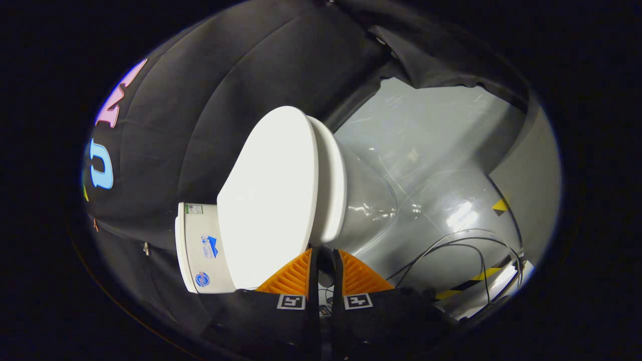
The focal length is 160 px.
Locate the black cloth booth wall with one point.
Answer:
(210,100)

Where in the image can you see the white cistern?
(200,245)

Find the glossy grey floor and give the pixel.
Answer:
(431, 150)

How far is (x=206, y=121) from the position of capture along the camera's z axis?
0.397m

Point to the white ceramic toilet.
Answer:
(361,195)
